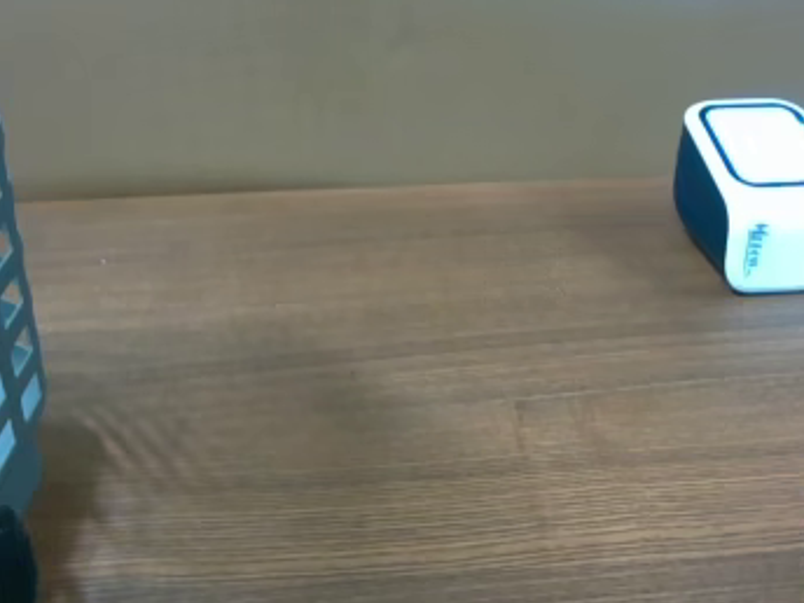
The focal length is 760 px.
What's the lateral misalignment of the small white box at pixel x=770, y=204 relative to the jaws?
A: right: 201 mm
B: left: 201 mm
A
camera to the small white box distance pls
A: 306 mm
B: 654 mm
C: 210 mm
D: 448 mm
D
